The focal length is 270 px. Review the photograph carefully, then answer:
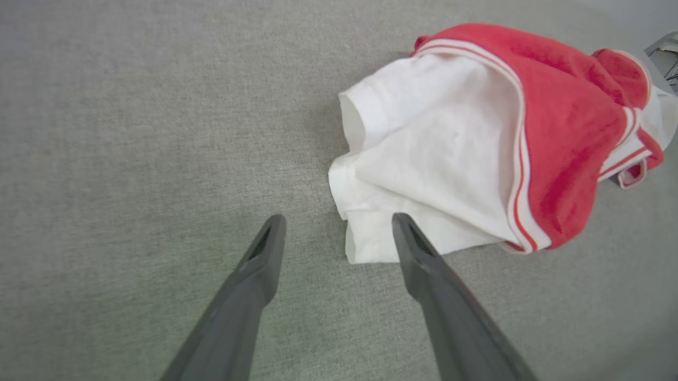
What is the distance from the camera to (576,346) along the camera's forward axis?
18.5 centimetres

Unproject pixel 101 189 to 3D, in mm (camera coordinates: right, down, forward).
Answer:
(-125, 0, 139)

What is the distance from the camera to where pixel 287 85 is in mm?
191

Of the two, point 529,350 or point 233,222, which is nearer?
point 233,222

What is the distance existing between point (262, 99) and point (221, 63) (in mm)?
43

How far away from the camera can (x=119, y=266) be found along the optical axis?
0.130 m

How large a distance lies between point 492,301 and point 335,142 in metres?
0.149

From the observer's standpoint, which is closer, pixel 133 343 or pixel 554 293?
pixel 133 343

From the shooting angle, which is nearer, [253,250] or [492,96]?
[253,250]

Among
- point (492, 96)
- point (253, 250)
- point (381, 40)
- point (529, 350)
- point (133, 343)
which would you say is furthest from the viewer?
point (381, 40)

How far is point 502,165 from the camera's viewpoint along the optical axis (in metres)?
0.153

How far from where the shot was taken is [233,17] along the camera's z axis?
0.210 metres

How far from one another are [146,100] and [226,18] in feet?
0.317

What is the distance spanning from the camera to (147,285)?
131mm

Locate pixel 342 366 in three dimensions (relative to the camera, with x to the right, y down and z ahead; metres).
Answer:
(0.002, 0.094, 0.145)

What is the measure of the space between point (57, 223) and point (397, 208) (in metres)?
0.180

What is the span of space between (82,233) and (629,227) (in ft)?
1.356

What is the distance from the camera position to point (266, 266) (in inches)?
2.98

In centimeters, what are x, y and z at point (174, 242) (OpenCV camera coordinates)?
(-8.5, 2.7, 14.0)

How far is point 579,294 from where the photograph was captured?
0.199 m

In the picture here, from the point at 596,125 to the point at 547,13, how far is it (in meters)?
0.337

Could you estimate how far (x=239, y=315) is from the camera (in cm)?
6.3

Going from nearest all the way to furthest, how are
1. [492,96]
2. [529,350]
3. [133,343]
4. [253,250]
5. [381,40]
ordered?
[253,250], [133,343], [492,96], [529,350], [381,40]
